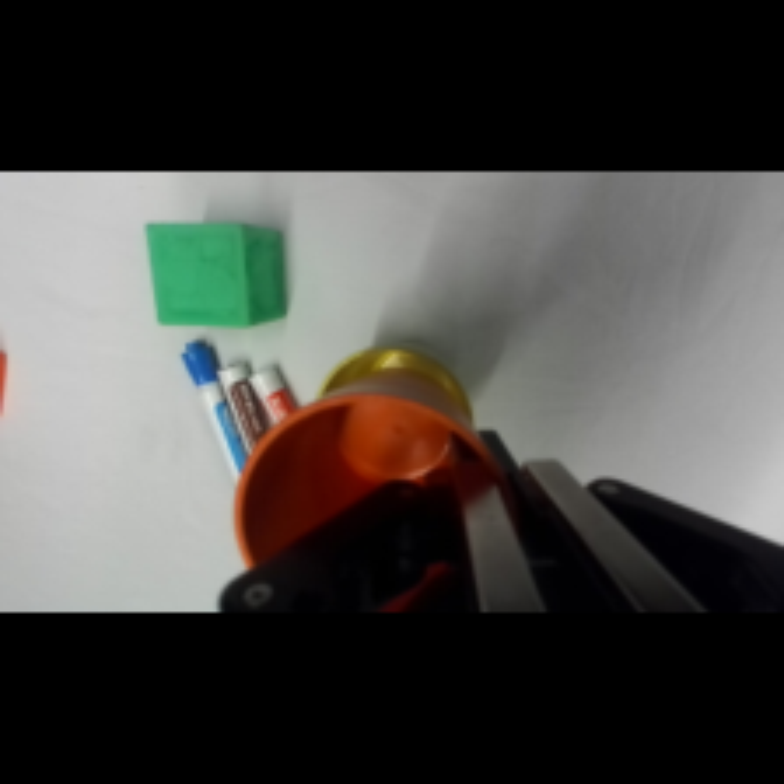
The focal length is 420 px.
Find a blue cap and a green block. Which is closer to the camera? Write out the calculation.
Blue cap: pixel (201, 362), depth ≈ 28.5 cm
Green block: pixel (201, 274), depth ≈ 23.1 cm
Comparison: 23.1 < 28.5
Answer: green block
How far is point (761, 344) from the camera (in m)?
0.247
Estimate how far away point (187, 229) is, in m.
0.225
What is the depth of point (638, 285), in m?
0.248
